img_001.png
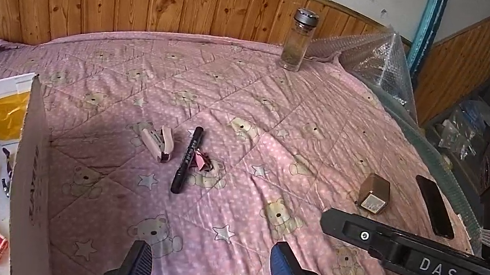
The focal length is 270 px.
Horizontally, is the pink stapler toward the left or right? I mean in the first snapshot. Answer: Left.
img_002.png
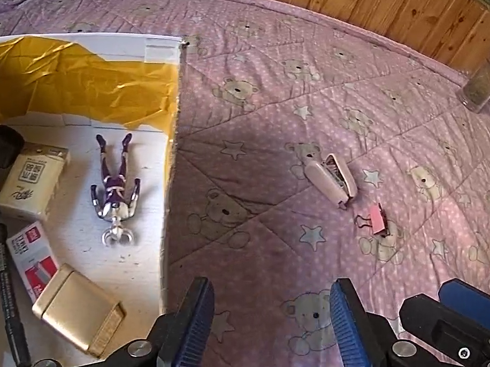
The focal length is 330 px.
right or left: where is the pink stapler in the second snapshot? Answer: Right.
